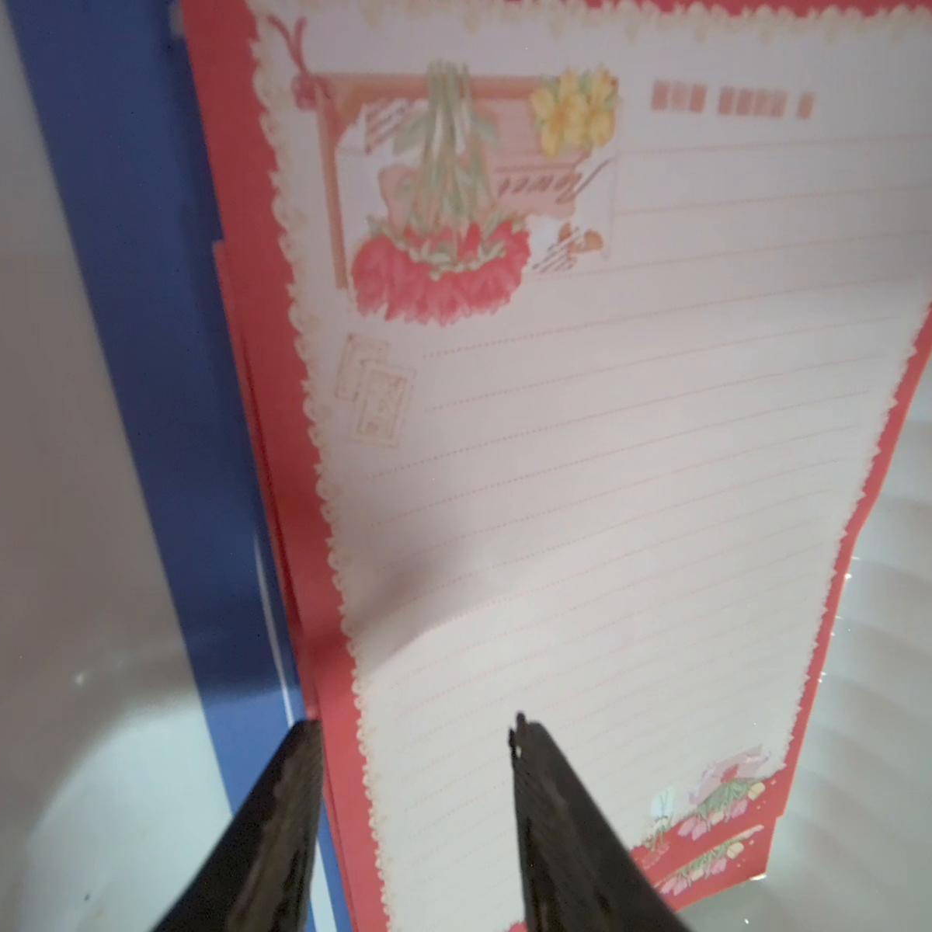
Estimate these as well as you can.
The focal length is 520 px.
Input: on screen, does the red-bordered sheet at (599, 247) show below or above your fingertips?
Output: above
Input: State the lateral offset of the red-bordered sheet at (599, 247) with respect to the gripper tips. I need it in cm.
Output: 3.5cm to the right
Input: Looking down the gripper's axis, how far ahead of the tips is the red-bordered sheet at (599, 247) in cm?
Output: 4.2cm
